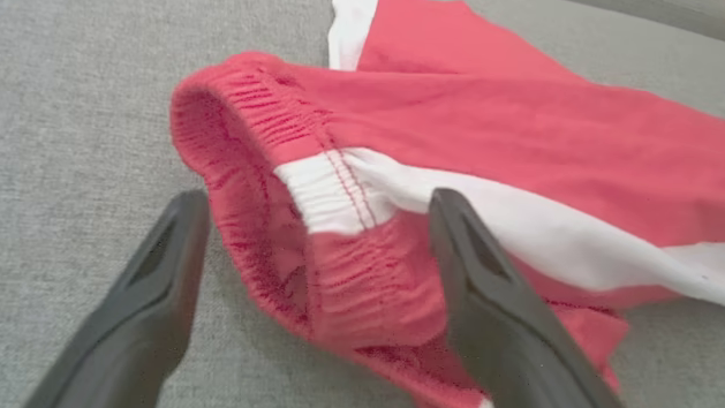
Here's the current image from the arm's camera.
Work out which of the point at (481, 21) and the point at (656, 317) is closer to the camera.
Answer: the point at (656, 317)
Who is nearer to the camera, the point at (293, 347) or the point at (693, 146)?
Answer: the point at (293, 347)
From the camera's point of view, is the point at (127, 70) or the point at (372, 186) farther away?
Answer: the point at (127, 70)
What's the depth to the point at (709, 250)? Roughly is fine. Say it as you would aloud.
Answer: twenty-one centimetres
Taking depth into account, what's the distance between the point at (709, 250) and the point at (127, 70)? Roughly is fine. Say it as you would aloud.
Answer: twenty-two centimetres
